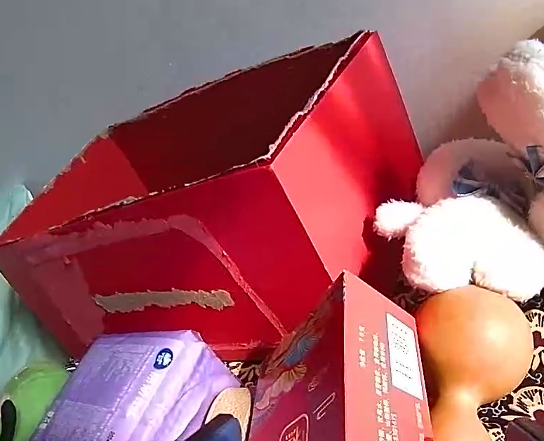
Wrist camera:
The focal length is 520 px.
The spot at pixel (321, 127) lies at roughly 10.0 inches from the camera.
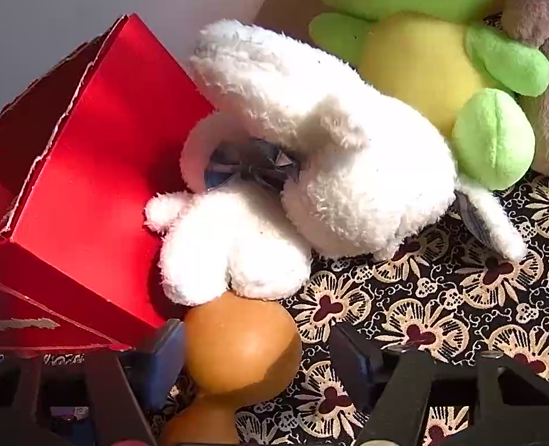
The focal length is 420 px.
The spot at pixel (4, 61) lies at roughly 10.8 inches from the camera.
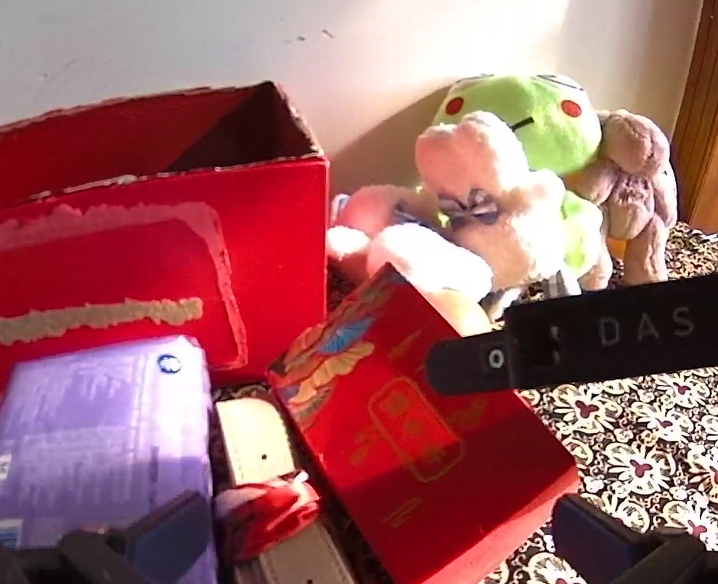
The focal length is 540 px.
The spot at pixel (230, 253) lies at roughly 10.2 inches from the camera.
